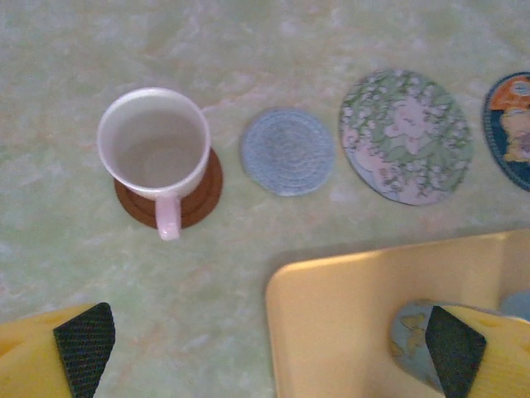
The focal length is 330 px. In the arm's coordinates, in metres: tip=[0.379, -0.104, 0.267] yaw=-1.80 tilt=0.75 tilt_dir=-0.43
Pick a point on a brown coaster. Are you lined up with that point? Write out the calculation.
Brown coaster: pixel (203, 195)
Going straight down, the gripper lands at: (225, 280)
Offset right in the image ≈ -0.027 m
Offset up in the image ≈ 0.086 m
Image right, in the arm's axes = (cos(yaw), sin(yaw)) = (cos(-1.80), sin(-1.80)) = (-0.227, -0.974)
Image up, in the arm's axes = (-sin(yaw), cos(yaw)) = (0.974, -0.227)
Move = offset right · image right + offset up · image up = -0.027 · (-0.227, -0.974) + 0.086 · (0.974, -0.227) = (0.090, 0.007) m
Goal = tip + move = (0.379, -0.104) + (0.090, 0.007) = (0.469, -0.097) m
Length of the move = √(0.090² + 0.007²) = 0.090 m
Lined up (within 0.02 m)? 0.090 ≥ 0.02, so no
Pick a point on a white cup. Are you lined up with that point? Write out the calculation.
White cup: pixel (155, 152)
Going straight down, the gripper lands at: (225, 280)
Offset right in the image ≈ -0.081 m
Offset up in the image ≈ 0.132 m
Image right, in the arm's axes = (cos(yaw), sin(yaw)) = (cos(-1.80), sin(-1.80)) = (-0.227, -0.974)
Image up, in the arm's axes = (-sin(yaw), cos(yaw)) = (0.974, -0.227)
Move = offset right · image right + offset up · image up = -0.081 · (-0.227, -0.974) + 0.132 · (0.974, -0.227) = (0.147, 0.049) m
Goal = tip + move = (0.379, -0.104) + (0.147, 0.049) = (0.526, -0.055) m
Length of the move = √(0.147² + 0.049²) = 0.155 m
Lined up (within 0.02 m)? 0.155 ≥ 0.02, so no
